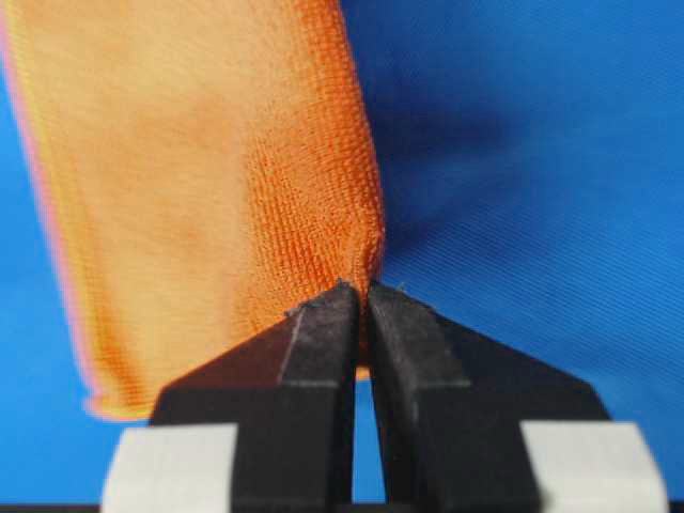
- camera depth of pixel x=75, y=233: 21.8 cm
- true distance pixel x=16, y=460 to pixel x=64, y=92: 12.6 cm
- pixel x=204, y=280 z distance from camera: 20.5 cm
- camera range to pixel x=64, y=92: 20.9 cm
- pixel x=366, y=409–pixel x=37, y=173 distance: 13.7 cm
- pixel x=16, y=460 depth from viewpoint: 23.8 cm
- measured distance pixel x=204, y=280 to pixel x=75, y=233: 4.7 cm
